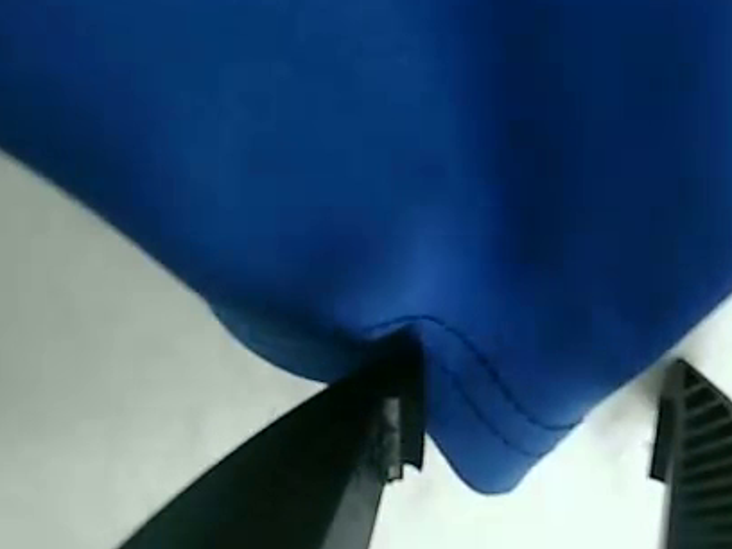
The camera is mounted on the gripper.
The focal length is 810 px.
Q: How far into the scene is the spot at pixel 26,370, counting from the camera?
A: Roughly 13 cm.
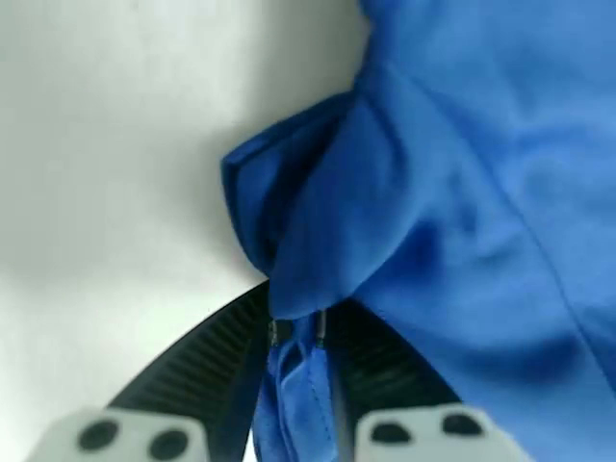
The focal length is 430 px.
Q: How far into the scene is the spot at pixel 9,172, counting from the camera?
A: Roughly 11 cm.
